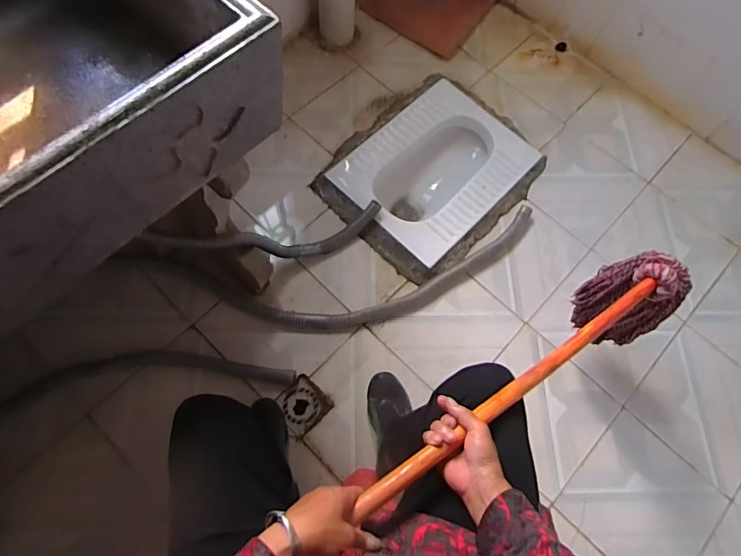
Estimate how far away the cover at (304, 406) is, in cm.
113.7
